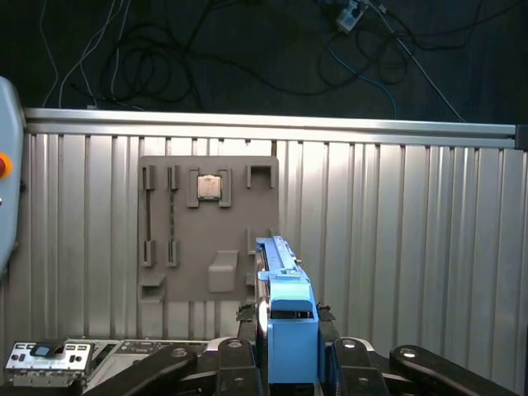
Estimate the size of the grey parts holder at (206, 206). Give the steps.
Physical size ≈ 21.5 cm
Edges: (208, 157), (208, 300)
Apparent size = 300 - 157 = 143 px
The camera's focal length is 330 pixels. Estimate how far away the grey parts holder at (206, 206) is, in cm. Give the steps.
Depth = focal length · physical size / apparent size = 330 · 21.5 / 143 = 49.6 cm
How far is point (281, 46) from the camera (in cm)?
129.5
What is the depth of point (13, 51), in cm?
129.6
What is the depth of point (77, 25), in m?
1.29
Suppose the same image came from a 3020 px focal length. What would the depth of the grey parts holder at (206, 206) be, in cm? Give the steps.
Depth = focal length · physical size / apparent size = 3020 · 21.5 / 143 = 454.1 cm
